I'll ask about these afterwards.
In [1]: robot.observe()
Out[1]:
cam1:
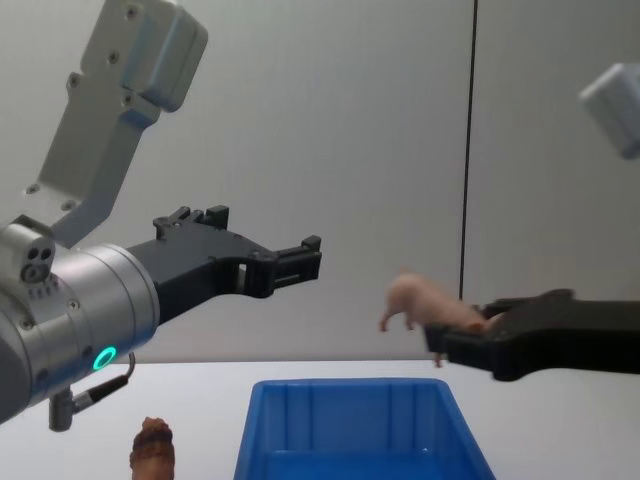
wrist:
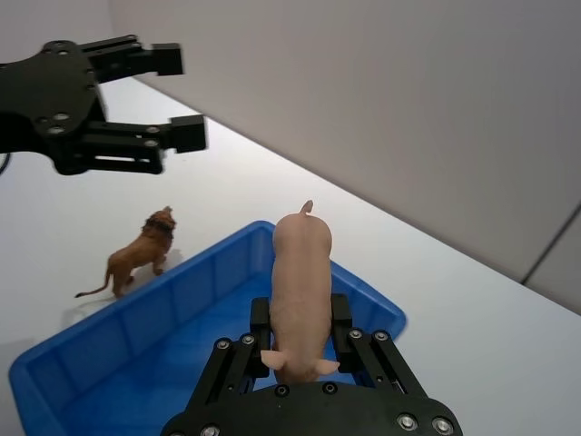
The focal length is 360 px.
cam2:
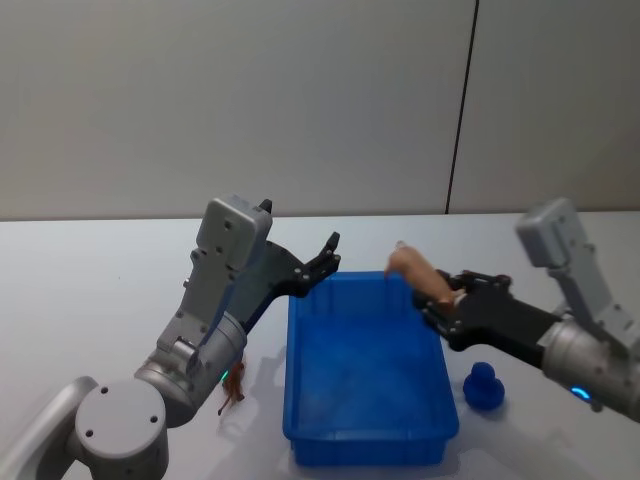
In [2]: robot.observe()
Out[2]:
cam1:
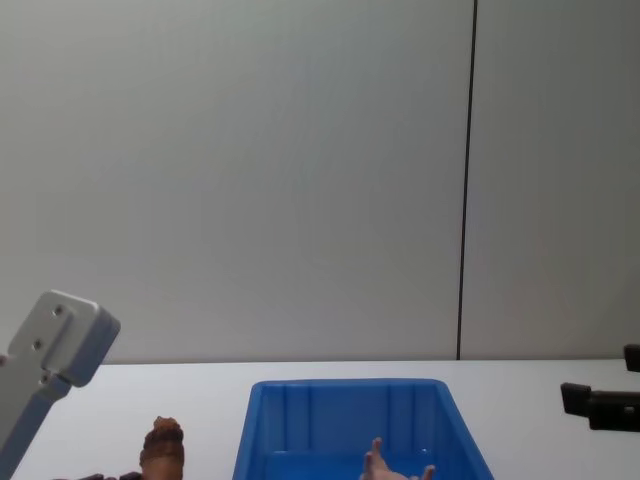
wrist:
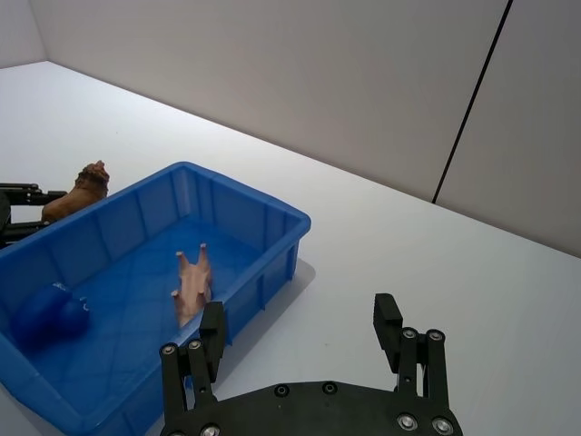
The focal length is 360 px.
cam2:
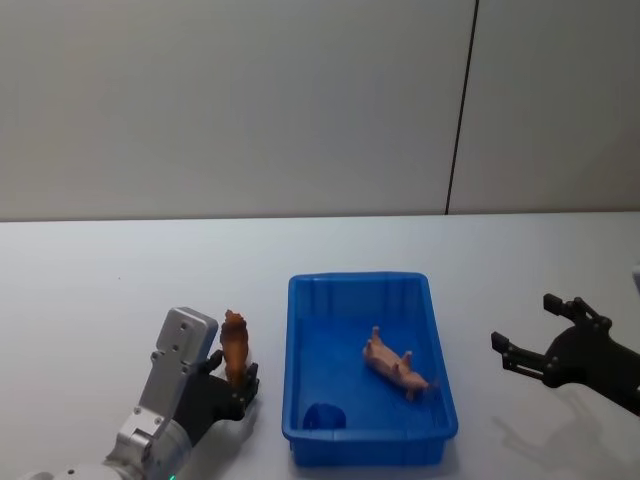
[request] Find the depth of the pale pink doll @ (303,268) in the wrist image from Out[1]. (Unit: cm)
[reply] 16.6
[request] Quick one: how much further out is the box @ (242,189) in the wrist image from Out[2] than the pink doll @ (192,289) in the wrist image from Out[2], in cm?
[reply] 6.1
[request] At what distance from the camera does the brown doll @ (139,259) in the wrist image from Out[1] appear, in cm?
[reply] 36.0
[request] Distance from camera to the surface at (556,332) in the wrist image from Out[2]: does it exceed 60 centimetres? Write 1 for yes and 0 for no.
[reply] 0
